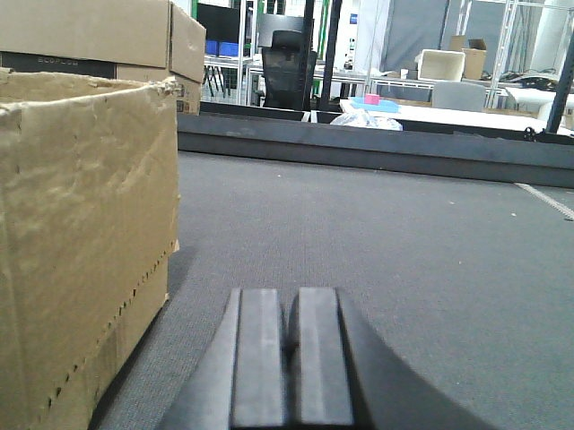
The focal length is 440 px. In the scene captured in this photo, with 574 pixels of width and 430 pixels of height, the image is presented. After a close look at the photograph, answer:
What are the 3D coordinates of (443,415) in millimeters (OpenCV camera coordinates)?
(23, 32, 67)

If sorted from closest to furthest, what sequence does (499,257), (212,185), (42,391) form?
(42,391) < (499,257) < (212,185)

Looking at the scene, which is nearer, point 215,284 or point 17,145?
point 17,145

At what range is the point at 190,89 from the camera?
1.010 m

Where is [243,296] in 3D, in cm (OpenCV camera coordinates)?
(-1.0, 2.2, 10.4)

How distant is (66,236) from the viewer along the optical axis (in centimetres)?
20.9

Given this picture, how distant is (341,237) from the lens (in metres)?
0.596

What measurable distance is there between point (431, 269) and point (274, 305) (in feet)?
1.524

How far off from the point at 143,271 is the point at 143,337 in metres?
0.066

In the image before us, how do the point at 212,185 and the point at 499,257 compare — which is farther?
the point at 212,185

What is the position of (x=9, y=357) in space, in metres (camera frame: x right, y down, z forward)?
(-0.109, 0.061, 0.175)

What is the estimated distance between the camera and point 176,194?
400 mm

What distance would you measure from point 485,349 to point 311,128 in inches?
26.14

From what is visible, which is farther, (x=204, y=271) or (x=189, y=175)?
(x=189, y=175)

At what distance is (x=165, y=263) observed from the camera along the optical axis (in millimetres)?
398

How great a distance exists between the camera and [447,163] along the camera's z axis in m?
0.977

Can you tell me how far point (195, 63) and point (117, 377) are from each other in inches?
32.09

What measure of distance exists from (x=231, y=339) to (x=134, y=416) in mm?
237

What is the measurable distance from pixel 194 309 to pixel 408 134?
0.703m

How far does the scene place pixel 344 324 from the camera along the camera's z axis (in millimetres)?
94

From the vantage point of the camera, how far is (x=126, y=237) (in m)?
0.288

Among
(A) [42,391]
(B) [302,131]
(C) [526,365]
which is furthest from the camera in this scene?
(B) [302,131]

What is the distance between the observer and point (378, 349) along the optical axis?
87mm
